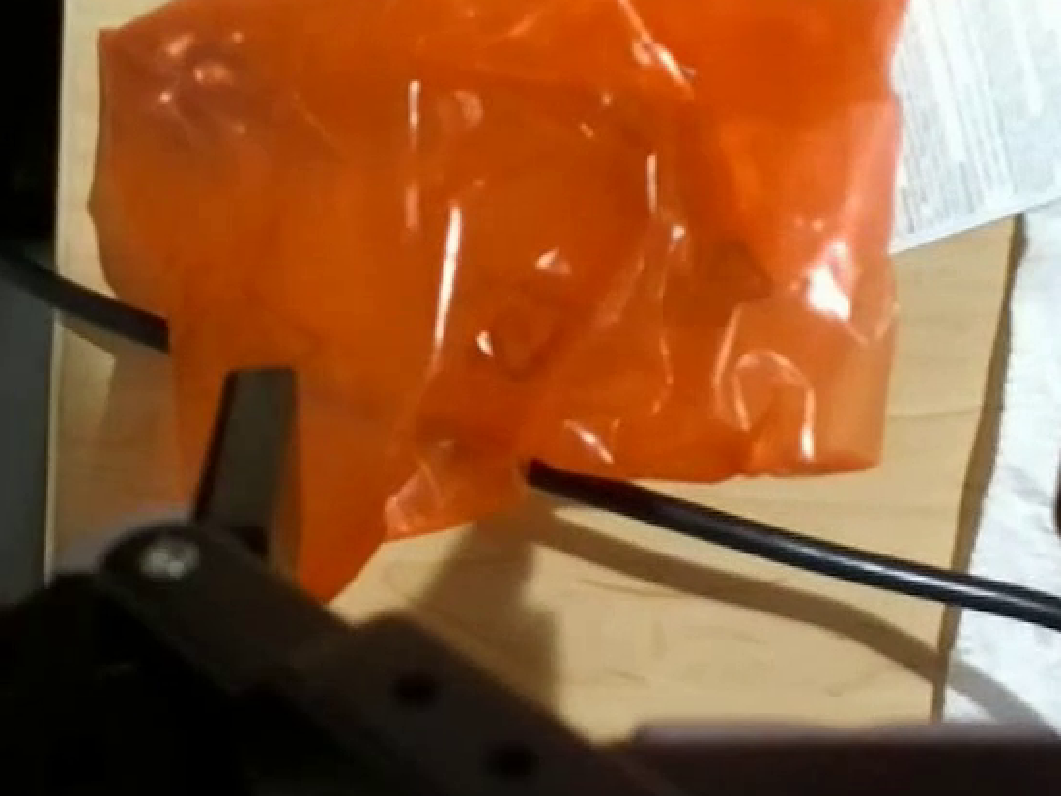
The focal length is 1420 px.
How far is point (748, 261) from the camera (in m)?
0.238
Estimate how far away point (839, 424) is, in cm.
22.2
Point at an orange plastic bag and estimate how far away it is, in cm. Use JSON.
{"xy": [497, 186], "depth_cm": 23.5}
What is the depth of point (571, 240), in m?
0.235
